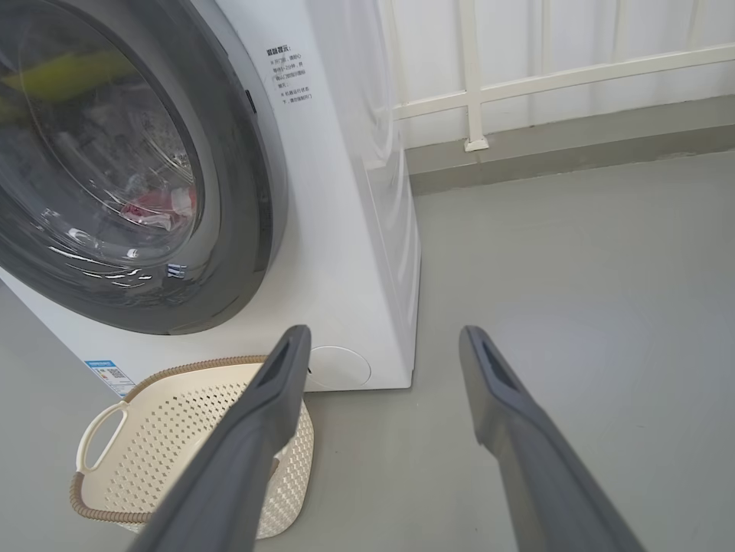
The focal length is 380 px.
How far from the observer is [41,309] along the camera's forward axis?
1.870ft

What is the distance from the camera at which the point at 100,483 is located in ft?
1.545

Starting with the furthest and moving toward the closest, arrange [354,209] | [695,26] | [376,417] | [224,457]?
[695,26] → [376,417] → [354,209] → [224,457]

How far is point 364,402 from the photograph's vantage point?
0.586 metres

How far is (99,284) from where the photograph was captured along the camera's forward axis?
480 millimetres

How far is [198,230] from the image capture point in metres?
0.405

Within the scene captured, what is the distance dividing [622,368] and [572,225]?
39.7 cm

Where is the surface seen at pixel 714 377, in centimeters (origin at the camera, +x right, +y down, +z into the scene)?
(45.3, 13.3, 46.9)

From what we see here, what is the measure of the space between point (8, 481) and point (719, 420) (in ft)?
3.594

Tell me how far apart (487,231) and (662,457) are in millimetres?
567

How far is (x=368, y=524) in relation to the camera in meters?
0.442

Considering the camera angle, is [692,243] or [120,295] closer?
[120,295]

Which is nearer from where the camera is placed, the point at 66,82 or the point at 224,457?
the point at 224,457

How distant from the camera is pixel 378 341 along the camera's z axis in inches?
20.00

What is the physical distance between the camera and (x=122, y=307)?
0.488m

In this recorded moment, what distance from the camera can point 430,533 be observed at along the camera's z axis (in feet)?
1.369

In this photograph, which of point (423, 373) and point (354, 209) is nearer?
point (354, 209)

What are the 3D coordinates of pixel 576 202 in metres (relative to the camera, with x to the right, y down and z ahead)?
(0.504, -0.178, 0.892)

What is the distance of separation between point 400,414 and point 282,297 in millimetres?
248

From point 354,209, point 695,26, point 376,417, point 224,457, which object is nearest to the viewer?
point 224,457

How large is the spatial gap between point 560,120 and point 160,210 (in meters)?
1.130

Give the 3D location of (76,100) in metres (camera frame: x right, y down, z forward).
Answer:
(-0.333, -0.202, 0.421)

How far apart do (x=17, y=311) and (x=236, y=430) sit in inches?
63.39
